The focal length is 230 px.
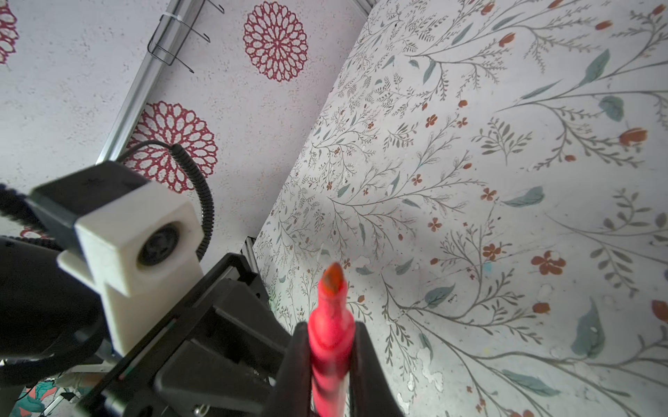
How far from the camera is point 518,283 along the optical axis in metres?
0.172

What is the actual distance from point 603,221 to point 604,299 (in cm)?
4.6

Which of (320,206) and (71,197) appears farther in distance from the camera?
(320,206)

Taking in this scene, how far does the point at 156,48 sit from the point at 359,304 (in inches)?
24.48

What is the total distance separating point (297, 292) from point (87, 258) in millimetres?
338

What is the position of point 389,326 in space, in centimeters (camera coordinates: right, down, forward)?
(6.0, 11.9, 23.9)

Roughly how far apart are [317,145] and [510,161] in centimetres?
42.1

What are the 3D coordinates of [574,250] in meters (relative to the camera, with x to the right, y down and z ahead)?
(0.162, 0.030, 0.155)

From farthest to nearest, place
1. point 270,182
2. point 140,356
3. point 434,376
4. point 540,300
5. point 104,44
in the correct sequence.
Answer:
point 270,182, point 104,44, point 434,376, point 540,300, point 140,356

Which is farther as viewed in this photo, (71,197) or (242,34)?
(242,34)

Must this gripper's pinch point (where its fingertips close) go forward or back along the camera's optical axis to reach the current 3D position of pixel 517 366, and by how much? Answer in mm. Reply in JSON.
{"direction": "forward", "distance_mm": 62}

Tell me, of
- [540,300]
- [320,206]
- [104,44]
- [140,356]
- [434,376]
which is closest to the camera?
[140,356]

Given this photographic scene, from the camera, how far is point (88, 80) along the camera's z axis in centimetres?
48.3

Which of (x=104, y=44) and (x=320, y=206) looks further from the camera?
(x=104, y=44)

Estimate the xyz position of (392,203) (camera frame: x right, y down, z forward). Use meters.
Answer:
(0.079, 0.001, 0.300)

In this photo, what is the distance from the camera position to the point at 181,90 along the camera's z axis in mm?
555

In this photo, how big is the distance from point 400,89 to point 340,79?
0.276 meters

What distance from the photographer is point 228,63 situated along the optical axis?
1.908 ft

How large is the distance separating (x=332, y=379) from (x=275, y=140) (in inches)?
26.57

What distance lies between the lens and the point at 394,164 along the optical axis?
1.069 feet

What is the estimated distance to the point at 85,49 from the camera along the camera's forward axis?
18.46 inches

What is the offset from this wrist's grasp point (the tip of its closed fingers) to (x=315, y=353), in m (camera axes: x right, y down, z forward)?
(-0.004, -0.009, -0.026)

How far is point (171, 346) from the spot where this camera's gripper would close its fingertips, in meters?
0.083

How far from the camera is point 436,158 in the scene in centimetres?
27.2

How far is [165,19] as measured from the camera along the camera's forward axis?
19.31 inches

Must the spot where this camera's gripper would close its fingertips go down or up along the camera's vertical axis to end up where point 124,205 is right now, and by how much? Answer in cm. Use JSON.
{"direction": "up", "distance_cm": 4.9}

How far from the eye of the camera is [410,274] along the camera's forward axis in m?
0.244
